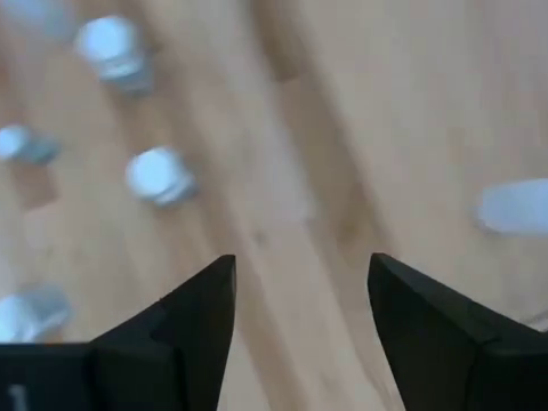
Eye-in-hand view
<question>Tell me whether the chunky white bottle at x=31, y=313 sits left of the fingers.</question>
<answer>Yes.</answer>
<question>How far must I push the gripper forward so the fingertips line up with the white-capped bottle at x=161, y=180, in inches?</question>
<answer>8.6 inches.</answer>
<question>How far ahead, along the approach direction, is the chunky white bottle at x=31, y=313 from the gripper fingers, in inches?</question>
<answer>7.7 inches.</answer>
<question>The gripper must shift which way to line up with the white-capped bottle at x=161, y=180, left or right?</question>
<answer>Left.</answer>
<question>vertical distance from gripper axis to the chunky white bottle at x=31, y=313 (tool frame), in inches?</question>
<answer>Down: 6.3 inches.</answer>
